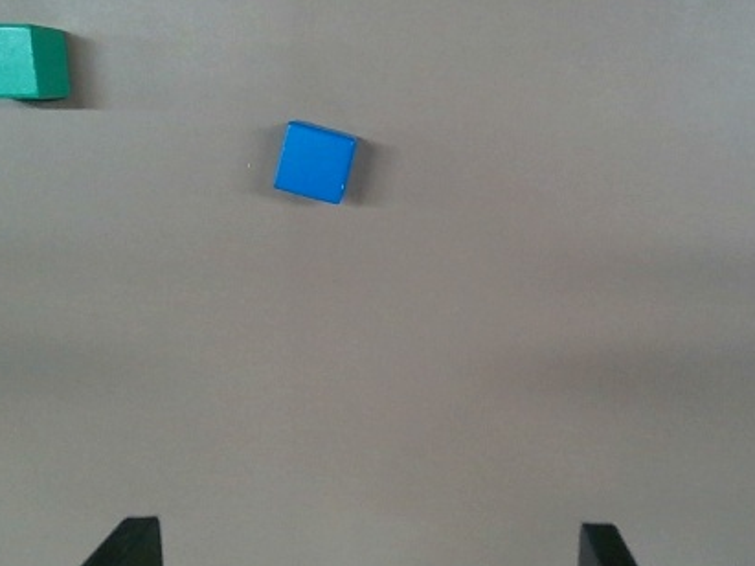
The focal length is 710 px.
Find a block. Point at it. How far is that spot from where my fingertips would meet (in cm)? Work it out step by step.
Where the fingertips would meet: at (378, 539), depth: about 16.4 cm
Block: at (13, 61), depth: about 48.3 cm
Forward = object depth - fingertip depth = 48.3 - 16.4 = 31.9 cm
Right of the fingertips: about -27.1 cm
Down from the fingertips: about -21.0 cm
Total distance = sqrt(forward^2 + right^2 + down^2) = sqrt(31.9^2 + (-27.1)^2 + (-21.0)^2) = 46.8 cm
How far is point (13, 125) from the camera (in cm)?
53.9
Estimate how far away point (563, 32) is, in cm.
53.7
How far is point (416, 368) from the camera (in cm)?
59.3
